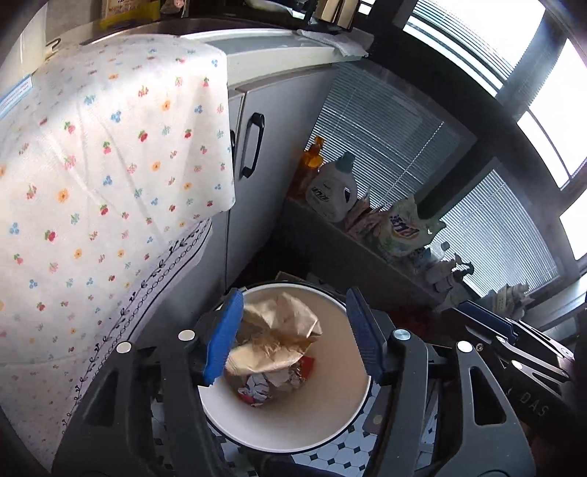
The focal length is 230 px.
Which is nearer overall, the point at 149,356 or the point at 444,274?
the point at 149,356

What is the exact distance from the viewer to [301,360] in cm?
43.3

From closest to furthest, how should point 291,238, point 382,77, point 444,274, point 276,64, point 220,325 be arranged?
point 220,325 < point 276,64 < point 382,77 < point 444,274 < point 291,238

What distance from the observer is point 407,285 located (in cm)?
81.0

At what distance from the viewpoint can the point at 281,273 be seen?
58.6 centimetres

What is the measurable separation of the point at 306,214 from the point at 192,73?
0.719 m

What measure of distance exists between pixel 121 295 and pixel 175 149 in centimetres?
15.4

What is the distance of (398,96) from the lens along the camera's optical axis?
50.0 centimetres

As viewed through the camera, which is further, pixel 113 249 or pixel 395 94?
pixel 395 94

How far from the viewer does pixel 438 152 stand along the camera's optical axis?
552 mm

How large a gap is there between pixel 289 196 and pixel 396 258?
0.457 meters

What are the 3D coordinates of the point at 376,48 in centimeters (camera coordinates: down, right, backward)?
(-49.4, 22.3, -41.5)

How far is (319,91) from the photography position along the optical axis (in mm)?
410

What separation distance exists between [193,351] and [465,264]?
907 millimetres

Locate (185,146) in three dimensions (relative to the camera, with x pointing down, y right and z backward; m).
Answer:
(-0.073, -0.089, -0.163)

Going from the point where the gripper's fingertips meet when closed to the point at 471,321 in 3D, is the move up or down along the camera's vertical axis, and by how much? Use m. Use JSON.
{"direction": "down", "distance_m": 0.020}

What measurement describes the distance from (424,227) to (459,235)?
20.0cm

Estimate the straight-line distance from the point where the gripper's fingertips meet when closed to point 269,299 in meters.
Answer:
0.193

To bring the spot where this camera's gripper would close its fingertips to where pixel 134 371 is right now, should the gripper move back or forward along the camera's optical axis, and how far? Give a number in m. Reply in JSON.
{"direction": "back", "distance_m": 0.080}

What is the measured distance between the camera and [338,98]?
599 mm

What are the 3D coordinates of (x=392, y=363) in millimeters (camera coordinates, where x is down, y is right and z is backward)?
(45, 35, -65)

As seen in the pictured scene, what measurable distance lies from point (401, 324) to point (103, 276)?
1.041 meters

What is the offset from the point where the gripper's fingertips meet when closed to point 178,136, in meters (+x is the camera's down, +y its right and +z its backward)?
(-0.111, -0.089, -0.017)

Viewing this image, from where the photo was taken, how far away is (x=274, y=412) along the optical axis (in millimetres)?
328

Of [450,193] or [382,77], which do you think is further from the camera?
[450,193]

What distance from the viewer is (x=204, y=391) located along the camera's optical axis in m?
0.229

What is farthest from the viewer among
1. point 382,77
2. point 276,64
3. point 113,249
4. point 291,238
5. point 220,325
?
point 291,238
